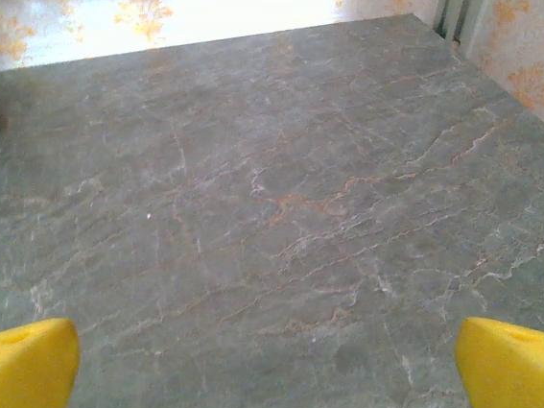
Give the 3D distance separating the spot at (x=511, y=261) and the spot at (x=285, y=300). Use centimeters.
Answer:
About 12.4 cm.
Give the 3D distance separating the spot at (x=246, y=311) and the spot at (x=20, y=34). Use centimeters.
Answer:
About 38.7 cm.
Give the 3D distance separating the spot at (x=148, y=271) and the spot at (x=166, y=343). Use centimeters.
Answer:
About 4.6 cm.
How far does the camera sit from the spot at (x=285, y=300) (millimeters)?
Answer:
About 195 mm.
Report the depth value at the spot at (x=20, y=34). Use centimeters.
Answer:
About 37.8 cm.
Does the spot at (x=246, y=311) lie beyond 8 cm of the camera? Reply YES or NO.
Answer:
YES.
